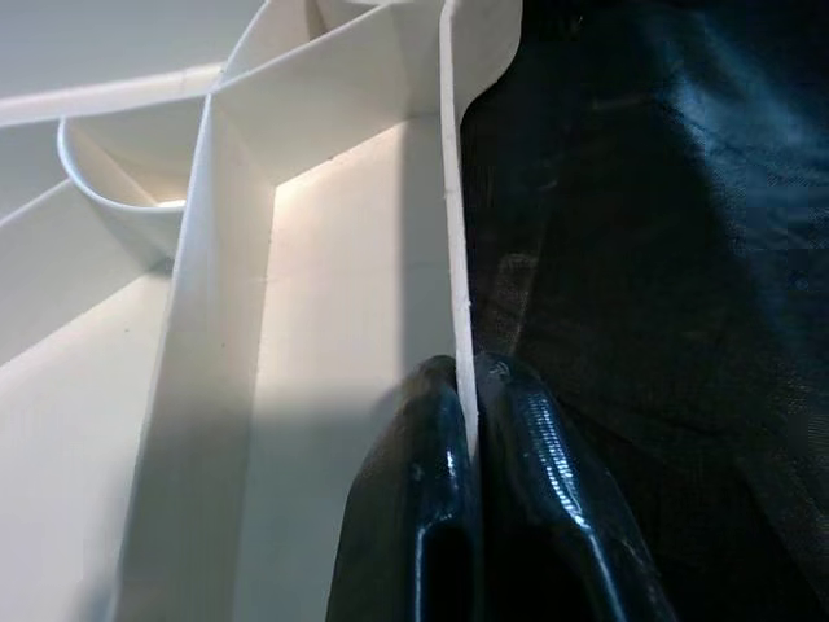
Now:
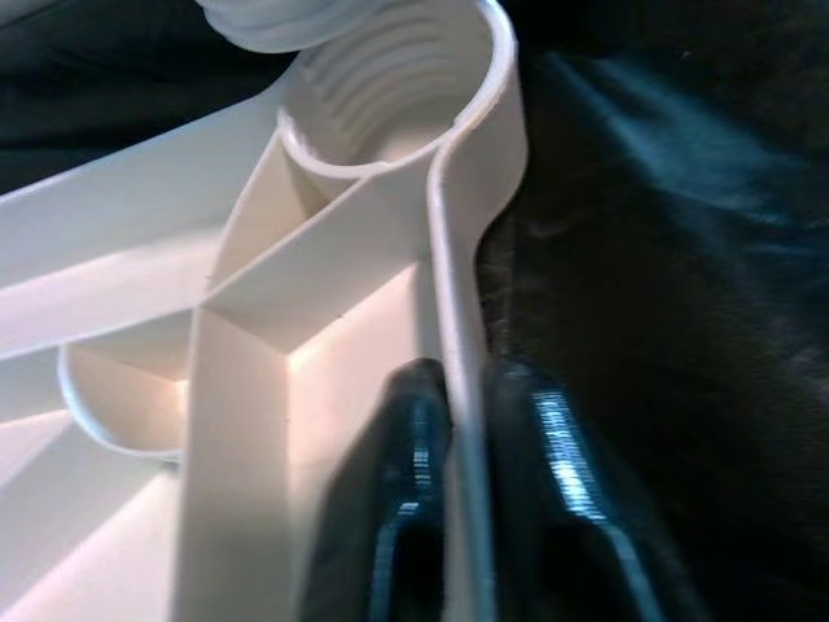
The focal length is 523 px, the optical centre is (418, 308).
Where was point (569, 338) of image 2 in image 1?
moved
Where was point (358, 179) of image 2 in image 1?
moved
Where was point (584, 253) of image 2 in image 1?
moved
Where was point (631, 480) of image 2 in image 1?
on the gripper
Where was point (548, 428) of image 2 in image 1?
on the gripper
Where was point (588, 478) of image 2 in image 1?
on the gripper
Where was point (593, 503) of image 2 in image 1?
on the gripper
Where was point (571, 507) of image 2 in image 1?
on the gripper
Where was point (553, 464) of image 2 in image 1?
on the gripper
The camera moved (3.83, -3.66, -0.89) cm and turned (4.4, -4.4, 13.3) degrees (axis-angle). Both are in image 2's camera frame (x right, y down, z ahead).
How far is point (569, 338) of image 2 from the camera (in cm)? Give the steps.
In image 1: it moved, so can't triangulate
Estimated depth: about 11.2 cm
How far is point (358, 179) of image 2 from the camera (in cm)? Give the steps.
In image 1: it moved, so can't triangulate
Estimated depth: about 12.3 cm
